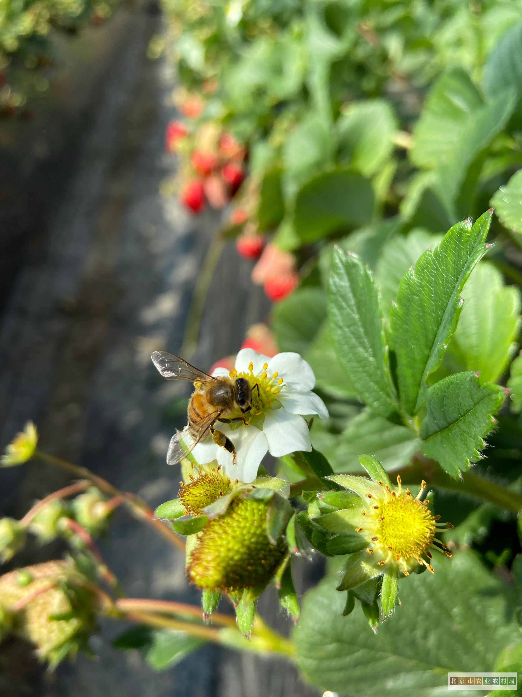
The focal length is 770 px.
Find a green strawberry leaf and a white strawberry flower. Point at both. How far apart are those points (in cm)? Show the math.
Green strawberry leaf: at (433, 307), depth ≈ 9.1 cm
White strawberry flower: at (266, 412), depth ≈ 9.9 cm
Difference in the image plane ≈ 2.4 cm
Depth difference = 9.9 − 9.1 = 0.8 cm
Distance = √(difference in the image plane² + depth difference²) = √(2.4² + 0.8²) = 2.5 cm
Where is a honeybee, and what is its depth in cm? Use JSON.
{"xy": [204, 403], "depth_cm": 10.6}
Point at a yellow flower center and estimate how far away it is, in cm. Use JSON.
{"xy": [406, 527], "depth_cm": 8.5}
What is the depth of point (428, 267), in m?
0.090
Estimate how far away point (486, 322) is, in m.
0.116
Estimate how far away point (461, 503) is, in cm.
12.0
